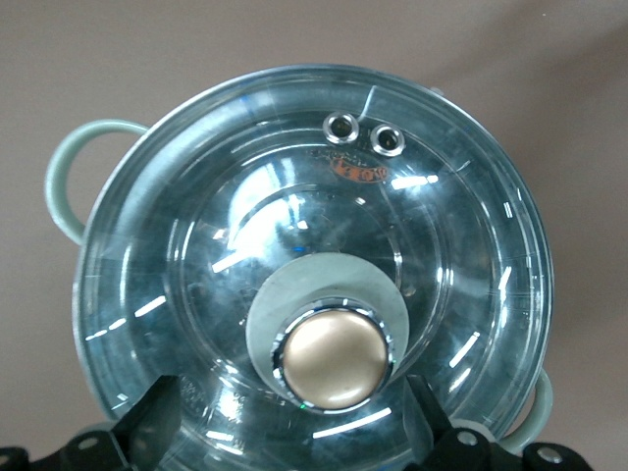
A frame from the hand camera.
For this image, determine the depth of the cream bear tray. I'd need a view that shows the cream bear tray, and this one doesn't.
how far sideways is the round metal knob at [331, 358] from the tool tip Right 0.6 inches
